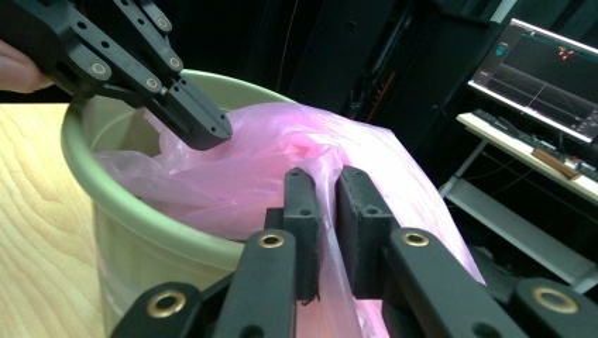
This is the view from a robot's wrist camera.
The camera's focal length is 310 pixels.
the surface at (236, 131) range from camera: 0.6 ft.
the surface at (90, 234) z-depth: 1.1 ft.
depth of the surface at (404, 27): 5.9 ft.
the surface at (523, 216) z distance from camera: 5.6 ft.
